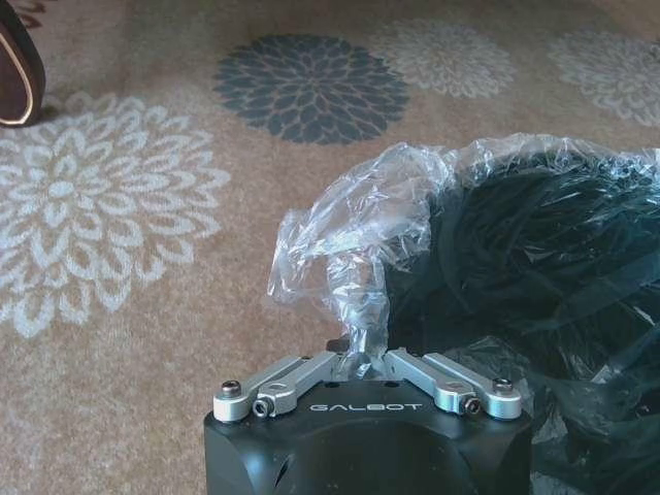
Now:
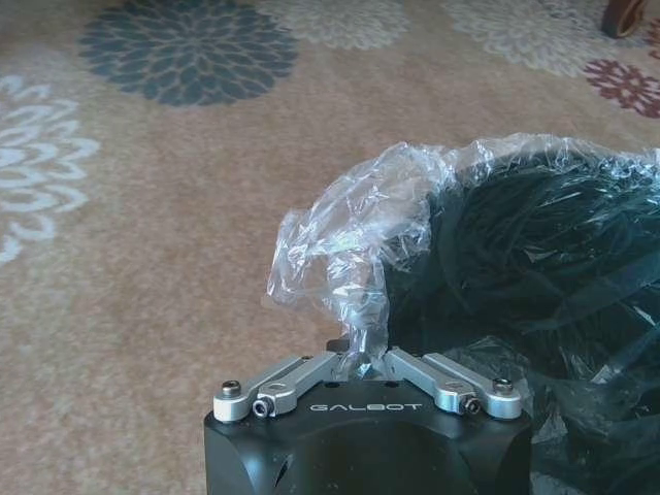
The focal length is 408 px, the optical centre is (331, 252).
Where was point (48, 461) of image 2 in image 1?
[189, 476]
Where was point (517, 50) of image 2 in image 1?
[627, 105]
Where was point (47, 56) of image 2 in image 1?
[187, 89]
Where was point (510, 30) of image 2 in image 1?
[620, 83]
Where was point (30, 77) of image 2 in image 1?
[173, 109]
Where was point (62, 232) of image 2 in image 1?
[199, 257]
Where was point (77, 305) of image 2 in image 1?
[212, 330]
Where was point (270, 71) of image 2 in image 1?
[383, 114]
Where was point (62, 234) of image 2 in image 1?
[199, 259]
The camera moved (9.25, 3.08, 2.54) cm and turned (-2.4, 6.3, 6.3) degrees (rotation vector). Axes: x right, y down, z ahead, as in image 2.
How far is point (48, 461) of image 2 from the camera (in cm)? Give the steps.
Same point in image 1: (189, 476)
Lens distortion: small
With the camera's turn undone = (189, 476) rotated by (2.4, -6.3, -6.3) degrees = (166, 480)
Disparity in x = 166 − 48 = 118 px
Pixels from centre = 166 − 331 = -165 px
Depth = (focal length × move right − pixels from centre × move ahead) ÷ disparity = (408 × 9.25 − (-165) × 2.54) ÷ 118 = (3774 − (-419.1)) ÷ 118 = 4193.1 ÷ 118 = 35.5 cm
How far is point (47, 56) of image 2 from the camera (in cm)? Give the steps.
Same point in image 1: (187, 89)
Lens distortion: small
With the camera's turn undone = (187, 89) rotated by (2.4, -6.3, -6.3) degrees = (112, 81)
Disparity in x = 112 − 47 = 65 px
Pixels from centre = 112 − 331 = -219 px
Depth = (focal length × move right − pixels from centre × move ahead) ÷ disparity = (408 × 9.25 − (-219) × 2.54) ÷ 65 = (3774 − (-556.26)) ÷ 65 = 4330.26 ÷ 65 = 66.6 cm
